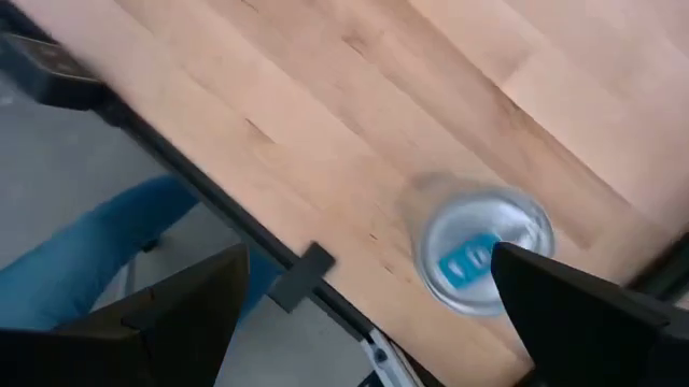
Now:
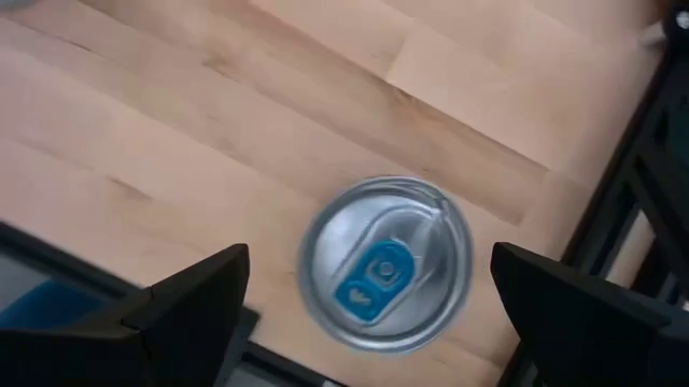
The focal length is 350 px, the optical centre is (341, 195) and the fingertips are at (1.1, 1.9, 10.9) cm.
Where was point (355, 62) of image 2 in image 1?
[476, 65]
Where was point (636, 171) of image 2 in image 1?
out of view
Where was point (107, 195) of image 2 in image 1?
[240, 131]
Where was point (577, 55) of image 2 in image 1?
out of view
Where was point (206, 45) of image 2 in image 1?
[348, 22]
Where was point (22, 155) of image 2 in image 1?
[185, 84]
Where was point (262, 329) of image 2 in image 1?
[335, 273]
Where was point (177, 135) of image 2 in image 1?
[306, 96]
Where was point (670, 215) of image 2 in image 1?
out of view
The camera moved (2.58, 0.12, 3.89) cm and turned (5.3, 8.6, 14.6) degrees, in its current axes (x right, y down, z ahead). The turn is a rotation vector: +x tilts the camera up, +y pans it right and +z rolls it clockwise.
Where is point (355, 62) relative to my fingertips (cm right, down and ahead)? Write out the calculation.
In image 1: (476, 65)
Lens distortion: small
Without the rotation = (476, 65) rotated by (-5.3, -8.6, -14.6) degrees = (386, 83)
Parallax in x = 386 - 355 = 31 px
Pixels from centre = 386 - 341 = 45 px
Depth = (focal length × move right - pixels from centre × move ahead) / parallax = (350 × 2.58 - 45 × 3.89) / 31 = (903 - 175.05) / 31 = 727.95 / 31 = 23.5 cm
Right of the camera = (x - centre x) × depth / focal length = (355 - 341) × 23.5 / 350 = 0.9 cm
Down from the camera = (y - centre y) × depth / focal length = (62 - 195) × 23.5 / 350 = -8.9 cm
From the fingertips = (right, down, depth) - fingertips = (0.9, -8.9, 23.5) - (1.1, 1.9, 10.9) = (-0.2, -10.8, 12.6) cm
Between the fingers? no
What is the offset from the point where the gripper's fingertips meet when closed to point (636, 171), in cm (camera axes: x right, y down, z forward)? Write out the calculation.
In image 1: out of view, so can't triangulate
Depth by eye ≈ 21.7 cm
Right of the camera ≈ 18.6 cm
Down from the camera ≈ -1.5 cm
From the fingertips = (right, down, depth) - fingertips = (18.6, -1.5, 21.7) - (1.1, 1.9, 10.9) = (17.5, -3.4, 10.8) cm
Between the fingers? no
